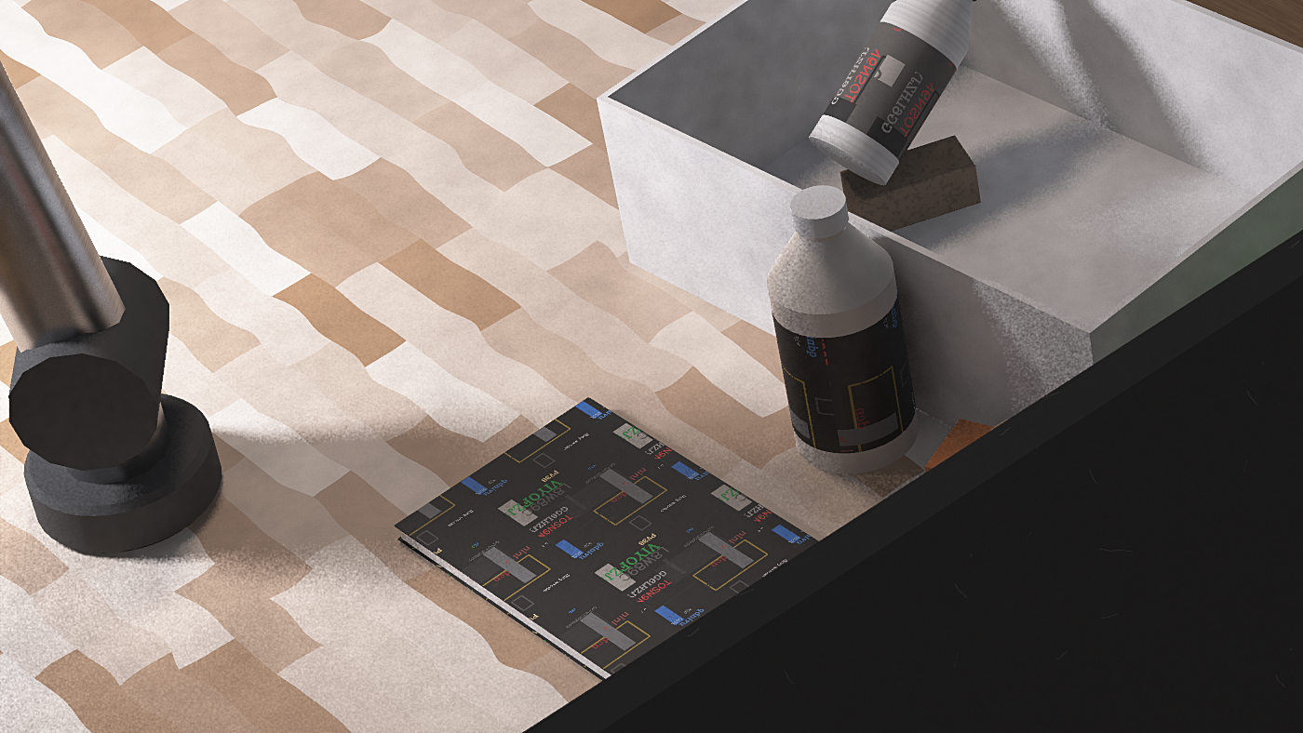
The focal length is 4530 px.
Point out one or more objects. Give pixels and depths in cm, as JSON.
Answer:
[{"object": "box", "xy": [916, 187], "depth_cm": 264.4}]

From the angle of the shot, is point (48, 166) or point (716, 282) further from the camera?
point (716, 282)

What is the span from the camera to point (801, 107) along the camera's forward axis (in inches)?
107.50

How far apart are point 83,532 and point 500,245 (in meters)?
0.334

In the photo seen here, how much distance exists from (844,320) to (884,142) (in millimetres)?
212

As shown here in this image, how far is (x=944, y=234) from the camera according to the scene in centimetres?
264.7

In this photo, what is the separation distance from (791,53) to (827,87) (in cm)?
4.6

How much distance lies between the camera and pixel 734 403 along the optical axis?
2.560m

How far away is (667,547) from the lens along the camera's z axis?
96.63 inches

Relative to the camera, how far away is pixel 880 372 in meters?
2.459

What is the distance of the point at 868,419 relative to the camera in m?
2.472

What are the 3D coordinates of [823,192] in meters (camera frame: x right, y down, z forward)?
(0.092, -0.094, 2.429)

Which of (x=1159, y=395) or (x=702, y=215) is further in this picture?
(x=702, y=215)

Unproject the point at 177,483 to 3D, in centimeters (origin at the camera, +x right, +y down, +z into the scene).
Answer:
(-26.5, 6.5, 253.0)

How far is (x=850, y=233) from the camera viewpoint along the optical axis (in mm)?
2430

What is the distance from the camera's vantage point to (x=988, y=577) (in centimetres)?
165.2

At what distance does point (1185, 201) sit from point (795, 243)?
12.20 inches
